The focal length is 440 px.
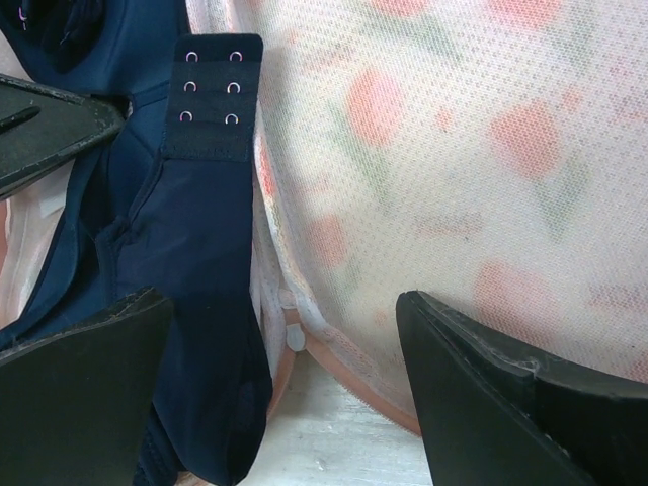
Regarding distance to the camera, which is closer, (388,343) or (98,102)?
(388,343)

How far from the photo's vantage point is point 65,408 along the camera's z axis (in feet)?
0.258

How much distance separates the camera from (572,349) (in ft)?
0.440

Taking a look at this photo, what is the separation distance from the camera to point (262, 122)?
18.0cm

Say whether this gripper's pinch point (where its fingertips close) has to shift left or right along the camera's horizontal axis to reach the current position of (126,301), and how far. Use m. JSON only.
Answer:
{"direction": "left", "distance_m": 0.043}

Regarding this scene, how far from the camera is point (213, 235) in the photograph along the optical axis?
0.163m

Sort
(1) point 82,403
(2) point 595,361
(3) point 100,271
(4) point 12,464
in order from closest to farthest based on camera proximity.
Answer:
(4) point 12,464
(1) point 82,403
(2) point 595,361
(3) point 100,271

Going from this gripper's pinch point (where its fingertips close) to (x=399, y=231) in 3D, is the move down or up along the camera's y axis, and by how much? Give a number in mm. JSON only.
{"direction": "up", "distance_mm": 22}

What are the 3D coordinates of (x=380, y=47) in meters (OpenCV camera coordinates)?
(0.020, -0.071, 0.161)

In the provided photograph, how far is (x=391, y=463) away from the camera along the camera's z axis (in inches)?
6.26

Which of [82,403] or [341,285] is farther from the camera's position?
[341,285]

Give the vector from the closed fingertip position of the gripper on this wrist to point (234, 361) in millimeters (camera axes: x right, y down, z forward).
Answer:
(-18, 24, 6)

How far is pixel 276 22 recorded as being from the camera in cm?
18.1

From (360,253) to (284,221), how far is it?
34 millimetres

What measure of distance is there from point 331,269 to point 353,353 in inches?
1.28

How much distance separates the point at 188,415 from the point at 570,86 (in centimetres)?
16.3

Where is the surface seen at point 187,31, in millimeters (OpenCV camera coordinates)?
(-58, -90, 181)

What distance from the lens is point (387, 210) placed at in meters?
0.160

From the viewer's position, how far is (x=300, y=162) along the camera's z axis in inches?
6.94

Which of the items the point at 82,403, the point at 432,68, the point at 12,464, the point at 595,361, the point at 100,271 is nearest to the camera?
the point at 12,464

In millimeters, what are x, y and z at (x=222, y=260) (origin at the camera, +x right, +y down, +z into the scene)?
(-38, 7, 161)

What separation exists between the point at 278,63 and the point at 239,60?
0.019 metres

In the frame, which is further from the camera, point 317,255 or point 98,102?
point 98,102

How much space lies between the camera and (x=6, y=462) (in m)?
0.062

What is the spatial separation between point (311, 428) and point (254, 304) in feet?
0.183

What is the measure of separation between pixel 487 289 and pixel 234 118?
0.361 ft

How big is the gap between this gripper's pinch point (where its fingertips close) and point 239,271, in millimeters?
21
